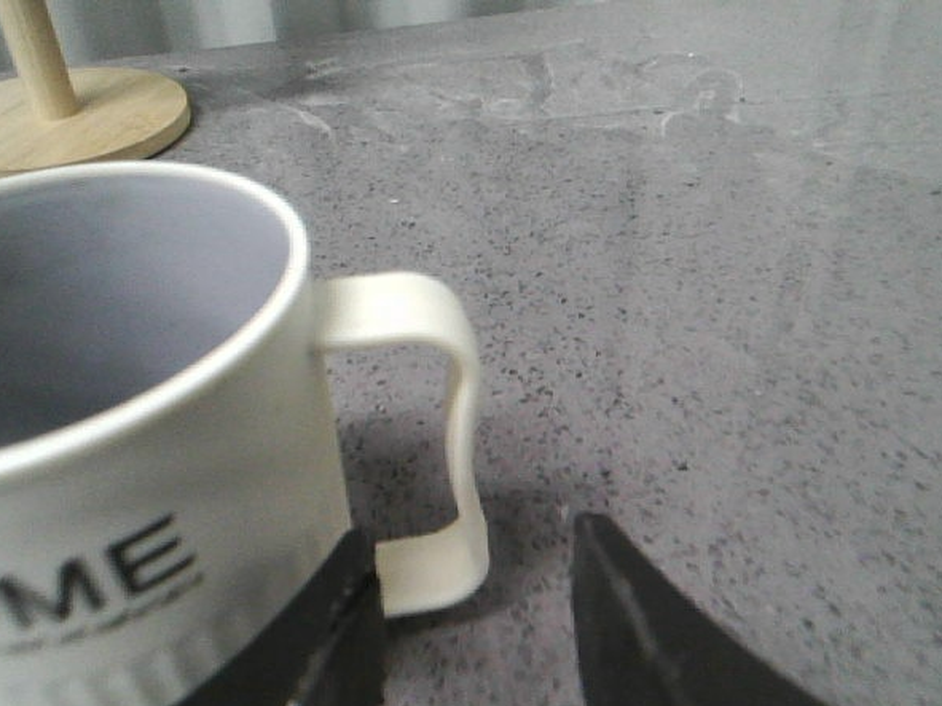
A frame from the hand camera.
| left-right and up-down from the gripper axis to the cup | Left by 4 cm, up by 2 cm. |
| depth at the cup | 10 cm. |
